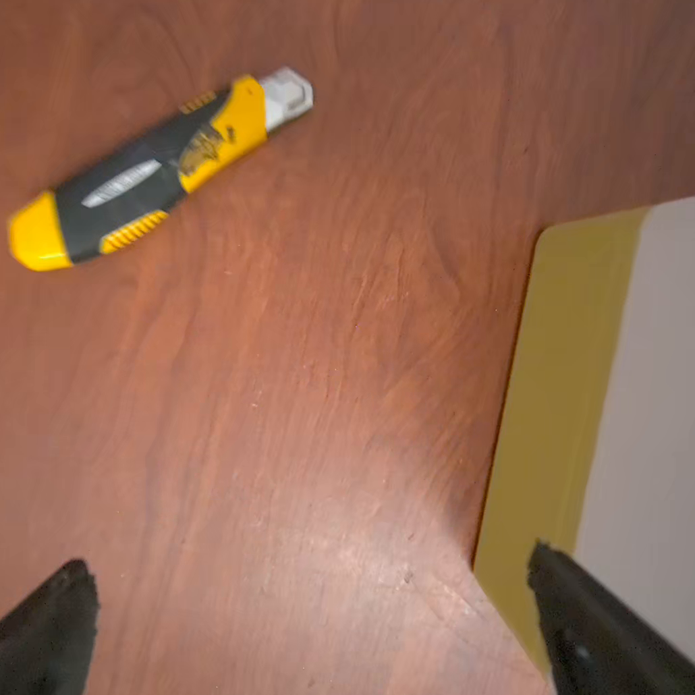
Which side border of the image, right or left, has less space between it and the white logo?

left

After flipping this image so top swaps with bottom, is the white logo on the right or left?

left

